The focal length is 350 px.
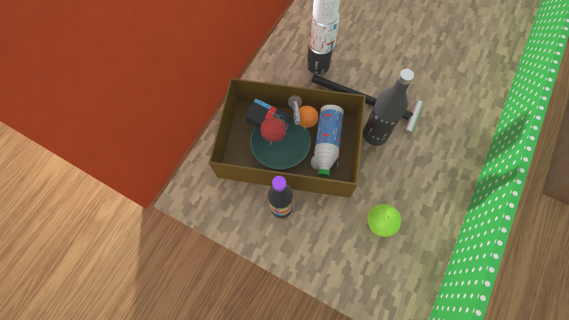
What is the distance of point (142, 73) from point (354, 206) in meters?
0.809

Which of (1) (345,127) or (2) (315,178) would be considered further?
(1) (345,127)

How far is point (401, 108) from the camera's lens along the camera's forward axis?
839 millimetres

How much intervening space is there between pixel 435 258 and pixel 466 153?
32.7cm

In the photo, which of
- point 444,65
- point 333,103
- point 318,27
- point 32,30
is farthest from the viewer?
point 444,65

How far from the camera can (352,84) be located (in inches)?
43.47

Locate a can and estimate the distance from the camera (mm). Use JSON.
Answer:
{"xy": [324, 35], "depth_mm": 947}

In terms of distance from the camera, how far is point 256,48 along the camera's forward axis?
6.244 ft

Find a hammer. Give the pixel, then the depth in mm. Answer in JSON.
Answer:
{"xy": [371, 100], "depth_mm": 1053}

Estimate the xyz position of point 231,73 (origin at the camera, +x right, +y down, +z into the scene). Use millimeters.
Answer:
(-270, -441, 1762)

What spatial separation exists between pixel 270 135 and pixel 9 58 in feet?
1.960

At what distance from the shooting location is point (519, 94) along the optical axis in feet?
3.249

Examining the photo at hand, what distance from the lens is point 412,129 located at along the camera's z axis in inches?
40.01

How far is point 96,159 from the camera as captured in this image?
1.136 metres

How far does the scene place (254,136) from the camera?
0.997m

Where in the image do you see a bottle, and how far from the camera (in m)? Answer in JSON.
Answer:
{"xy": [388, 110], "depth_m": 0.847}

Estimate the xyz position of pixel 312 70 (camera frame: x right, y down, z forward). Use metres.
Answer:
(0.090, -0.284, 1.104)

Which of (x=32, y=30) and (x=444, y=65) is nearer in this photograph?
(x=32, y=30)

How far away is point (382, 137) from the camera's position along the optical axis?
971mm

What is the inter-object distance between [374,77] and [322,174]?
41.2 centimetres
